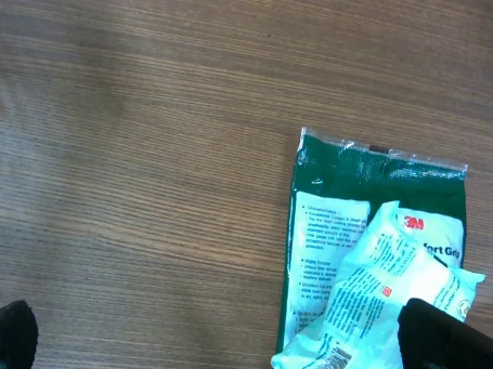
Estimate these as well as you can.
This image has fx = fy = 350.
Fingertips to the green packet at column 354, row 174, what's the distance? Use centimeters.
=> approximately 18.9 centimeters
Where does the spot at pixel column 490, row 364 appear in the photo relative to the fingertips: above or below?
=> below
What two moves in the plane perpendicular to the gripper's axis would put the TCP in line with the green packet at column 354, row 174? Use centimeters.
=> right by 9.6 centimeters and down by 2.4 centimeters
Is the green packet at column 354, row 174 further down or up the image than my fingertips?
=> up
